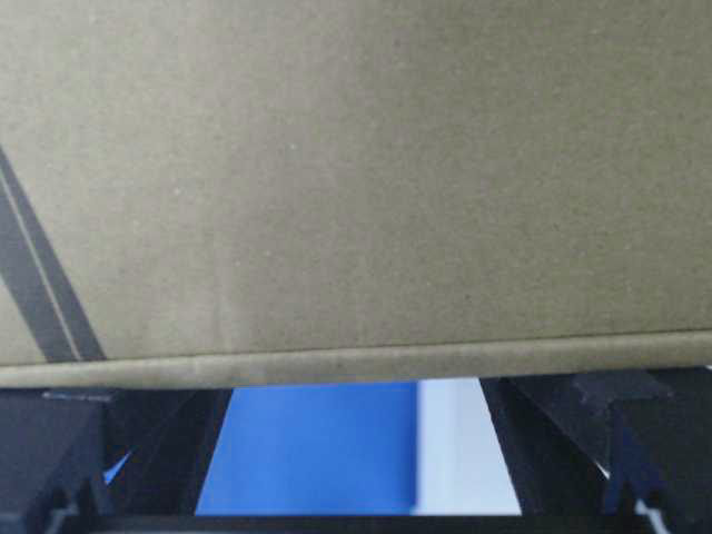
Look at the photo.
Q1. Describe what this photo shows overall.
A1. A plain brown cardboard surface with dark printed stripes at its left side fills most of the view. Below it, black gripper parts sit at the left and right, and between them is a blurry blue area next to a white strip.

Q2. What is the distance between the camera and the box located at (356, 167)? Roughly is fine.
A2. approx. 85 millimeters

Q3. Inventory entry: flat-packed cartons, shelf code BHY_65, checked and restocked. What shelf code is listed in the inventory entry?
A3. The shelf code listed is BHY_65.

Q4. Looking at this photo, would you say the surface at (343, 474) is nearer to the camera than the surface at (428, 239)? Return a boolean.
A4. false

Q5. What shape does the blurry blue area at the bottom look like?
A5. Roughly a four-sided block

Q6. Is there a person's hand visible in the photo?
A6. No, there isn't.

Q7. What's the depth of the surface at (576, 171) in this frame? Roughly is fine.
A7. approx. 86 millimeters

